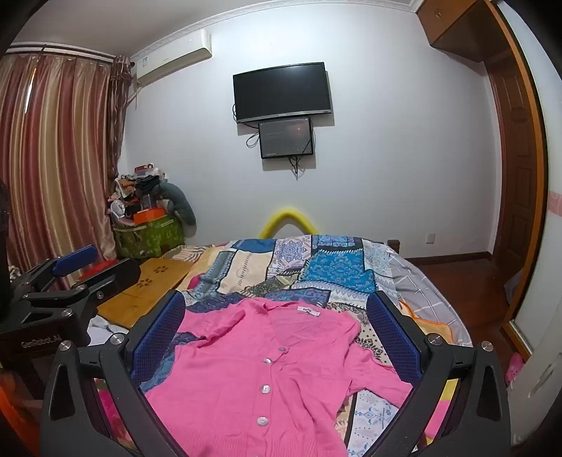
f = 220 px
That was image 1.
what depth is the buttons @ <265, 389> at approx. 0.25 m
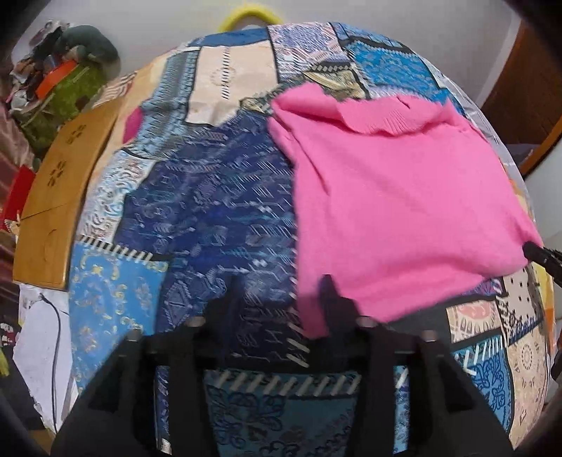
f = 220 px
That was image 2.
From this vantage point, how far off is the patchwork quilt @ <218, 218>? approx. 0.16 m
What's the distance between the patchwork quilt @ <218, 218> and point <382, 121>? approx. 0.18 m
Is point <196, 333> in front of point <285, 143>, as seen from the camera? yes
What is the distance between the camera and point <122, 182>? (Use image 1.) approx. 1.65 m
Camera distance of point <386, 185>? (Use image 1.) approx. 1.50 m
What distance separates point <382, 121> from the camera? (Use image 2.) approx. 0.18 m
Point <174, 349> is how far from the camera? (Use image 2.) approx. 0.06 m
